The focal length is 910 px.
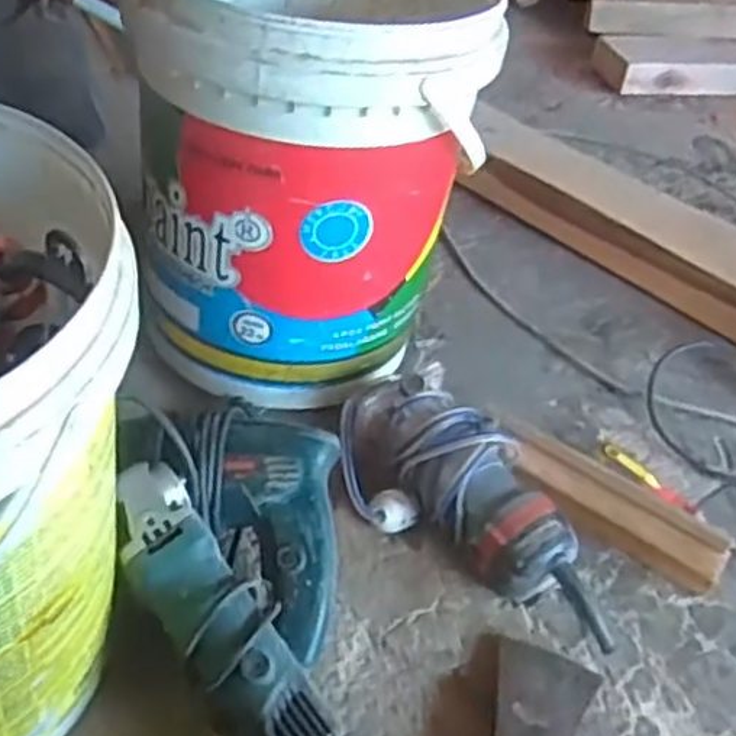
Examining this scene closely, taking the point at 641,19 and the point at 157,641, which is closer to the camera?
the point at 157,641

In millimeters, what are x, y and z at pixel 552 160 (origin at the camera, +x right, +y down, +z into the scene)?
(227, -256, 1113)

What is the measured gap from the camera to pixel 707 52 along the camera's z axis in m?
1.417

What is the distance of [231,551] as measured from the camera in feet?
2.437

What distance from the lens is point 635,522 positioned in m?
0.798

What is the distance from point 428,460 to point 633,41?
100.7 cm

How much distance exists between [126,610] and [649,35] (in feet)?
4.074

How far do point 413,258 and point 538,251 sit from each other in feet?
1.153

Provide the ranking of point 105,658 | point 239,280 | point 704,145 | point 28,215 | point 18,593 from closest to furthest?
point 18,593, point 28,215, point 105,658, point 239,280, point 704,145

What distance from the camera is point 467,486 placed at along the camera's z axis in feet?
2.438

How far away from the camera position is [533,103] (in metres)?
1.368

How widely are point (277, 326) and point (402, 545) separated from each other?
0.212 metres

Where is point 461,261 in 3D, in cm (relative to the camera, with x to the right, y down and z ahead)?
(10.8, -12.5, 105.5)

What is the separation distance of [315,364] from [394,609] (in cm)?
21.6

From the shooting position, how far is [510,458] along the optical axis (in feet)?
2.548

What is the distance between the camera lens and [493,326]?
98.0cm

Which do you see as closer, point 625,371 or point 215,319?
point 215,319

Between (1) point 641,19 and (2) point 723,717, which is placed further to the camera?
(1) point 641,19

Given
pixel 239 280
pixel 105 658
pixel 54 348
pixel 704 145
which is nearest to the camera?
pixel 54 348

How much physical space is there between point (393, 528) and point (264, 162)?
317 mm

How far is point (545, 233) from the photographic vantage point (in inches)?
43.27

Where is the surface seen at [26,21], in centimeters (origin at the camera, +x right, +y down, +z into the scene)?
(-40.1, -40.7, 101.5)

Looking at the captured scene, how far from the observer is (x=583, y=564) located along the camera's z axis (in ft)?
2.601
